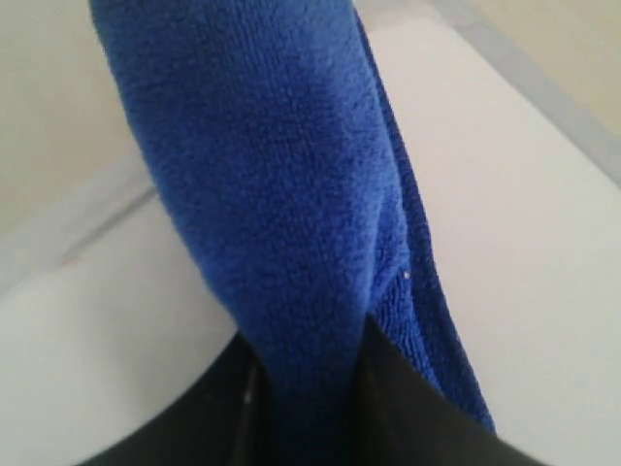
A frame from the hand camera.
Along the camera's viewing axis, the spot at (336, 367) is 88 millimetres out.
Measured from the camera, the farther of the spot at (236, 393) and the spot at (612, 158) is the spot at (612, 158).
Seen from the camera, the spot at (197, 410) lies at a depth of 73 millimetres.
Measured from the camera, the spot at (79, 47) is 168 millimetres away.
